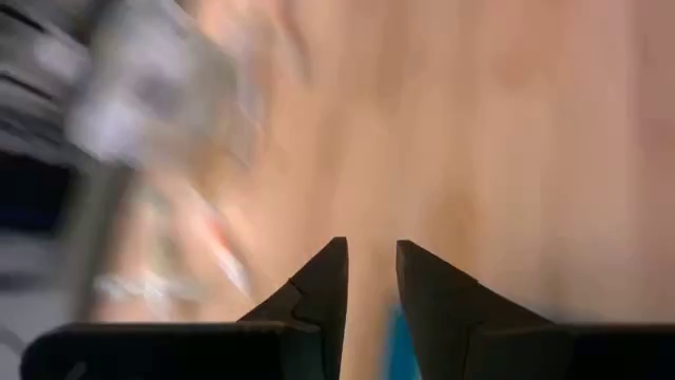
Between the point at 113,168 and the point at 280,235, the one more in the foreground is the point at 280,235.
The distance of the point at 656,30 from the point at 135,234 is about 56.0 cm.
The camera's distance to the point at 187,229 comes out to 40.6 cm.
